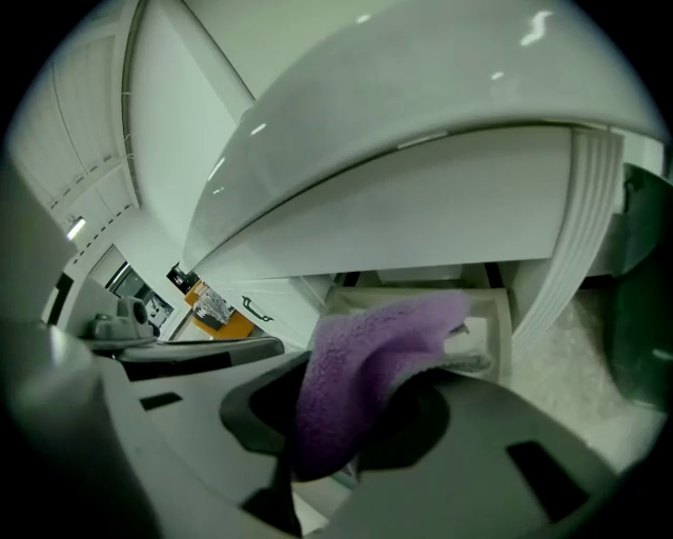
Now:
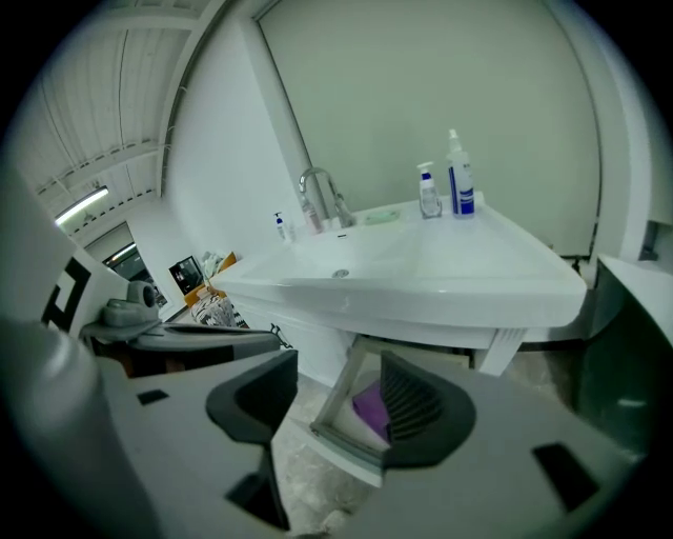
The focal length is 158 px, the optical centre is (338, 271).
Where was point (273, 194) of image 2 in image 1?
hidden
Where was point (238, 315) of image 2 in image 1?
[225, 301]
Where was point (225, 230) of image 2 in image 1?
hidden
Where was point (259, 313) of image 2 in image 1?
[227, 287]
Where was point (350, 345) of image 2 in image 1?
[322, 301]
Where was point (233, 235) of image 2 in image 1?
hidden
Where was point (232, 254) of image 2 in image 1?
hidden
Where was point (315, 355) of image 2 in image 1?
[295, 323]
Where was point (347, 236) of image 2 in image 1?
hidden
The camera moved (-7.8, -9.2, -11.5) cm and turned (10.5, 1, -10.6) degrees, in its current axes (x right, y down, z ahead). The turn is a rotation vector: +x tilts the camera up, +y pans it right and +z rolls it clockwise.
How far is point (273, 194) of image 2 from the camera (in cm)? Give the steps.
Match in image 1: hidden, so can't triangulate
Depth ≈ 81.2 cm
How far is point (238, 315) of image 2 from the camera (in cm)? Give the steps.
Match in image 1: (225, 301)
Lens distortion: too large to triangulate
Depth ≈ 95.8 cm
